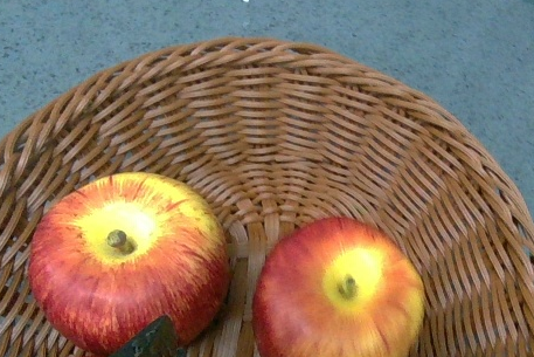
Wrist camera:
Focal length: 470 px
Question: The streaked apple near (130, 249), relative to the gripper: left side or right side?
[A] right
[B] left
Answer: B

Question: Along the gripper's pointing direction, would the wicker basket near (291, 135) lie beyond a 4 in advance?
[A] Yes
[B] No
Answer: A

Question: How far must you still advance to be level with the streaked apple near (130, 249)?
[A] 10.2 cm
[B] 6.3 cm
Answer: B

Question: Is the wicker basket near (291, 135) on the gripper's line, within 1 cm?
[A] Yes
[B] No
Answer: B

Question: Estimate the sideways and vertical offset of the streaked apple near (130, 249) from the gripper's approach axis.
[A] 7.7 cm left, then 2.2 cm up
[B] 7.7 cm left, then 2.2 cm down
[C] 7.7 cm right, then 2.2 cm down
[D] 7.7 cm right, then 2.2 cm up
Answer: B

